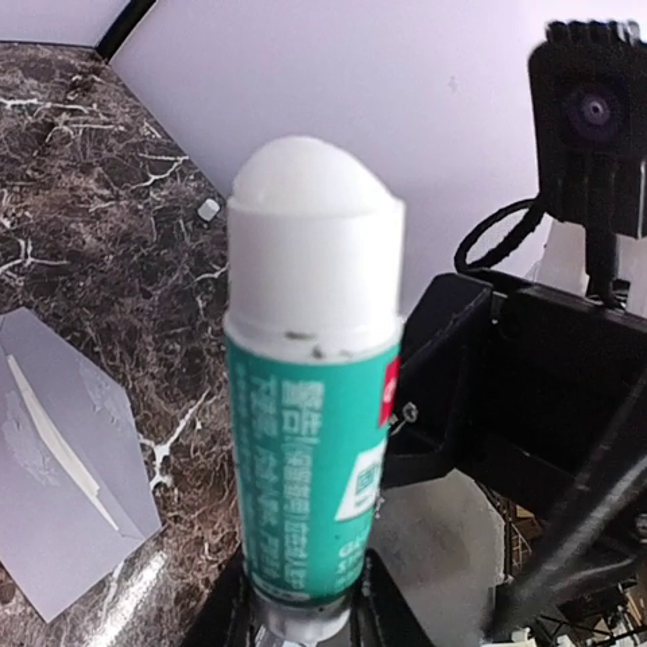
Jaw opening for the green label?
0.021 m.
Depth to the envelope, please.
0.303 m.
In this picture, how far from the camera is the green label?
0.055 m.
